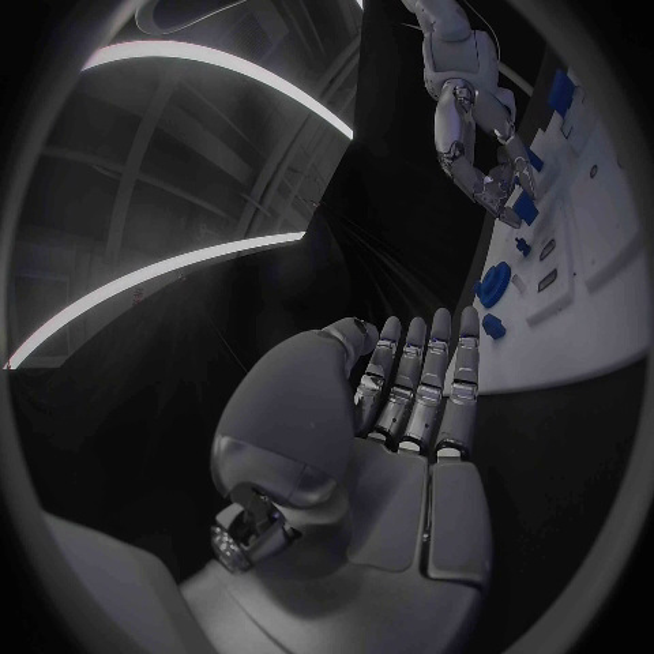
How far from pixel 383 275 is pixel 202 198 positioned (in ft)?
6.612

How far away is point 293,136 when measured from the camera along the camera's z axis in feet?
6.115

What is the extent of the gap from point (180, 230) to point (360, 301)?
2.088 meters

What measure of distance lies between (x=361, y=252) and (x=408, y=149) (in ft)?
2.454

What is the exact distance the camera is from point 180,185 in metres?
1.326

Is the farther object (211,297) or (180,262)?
(180,262)

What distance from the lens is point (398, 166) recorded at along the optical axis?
112.9 cm

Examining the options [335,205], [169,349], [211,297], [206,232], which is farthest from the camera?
[206,232]

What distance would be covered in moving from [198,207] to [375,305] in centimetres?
207.2

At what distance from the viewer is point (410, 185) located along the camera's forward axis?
3.633 ft

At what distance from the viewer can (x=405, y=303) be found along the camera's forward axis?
107.9 centimetres

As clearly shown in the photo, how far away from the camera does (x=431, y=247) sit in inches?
43.04

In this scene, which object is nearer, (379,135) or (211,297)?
(211,297)

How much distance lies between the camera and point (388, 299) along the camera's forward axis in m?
1.087

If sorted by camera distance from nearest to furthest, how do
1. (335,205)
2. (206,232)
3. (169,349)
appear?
(169,349) → (335,205) → (206,232)

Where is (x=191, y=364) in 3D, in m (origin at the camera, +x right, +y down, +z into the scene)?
(-0.488, 0.102, 0.547)

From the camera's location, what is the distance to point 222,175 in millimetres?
1601

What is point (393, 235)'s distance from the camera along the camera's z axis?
1.197 meters

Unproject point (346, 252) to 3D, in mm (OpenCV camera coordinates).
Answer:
(113, -422, 1265)

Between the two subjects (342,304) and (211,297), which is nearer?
(211,297)

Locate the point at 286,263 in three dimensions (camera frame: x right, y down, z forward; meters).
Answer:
(-0.289, -0.343, 1.195)

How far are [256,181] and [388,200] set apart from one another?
1.681 meters

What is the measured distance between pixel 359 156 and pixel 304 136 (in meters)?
1.266
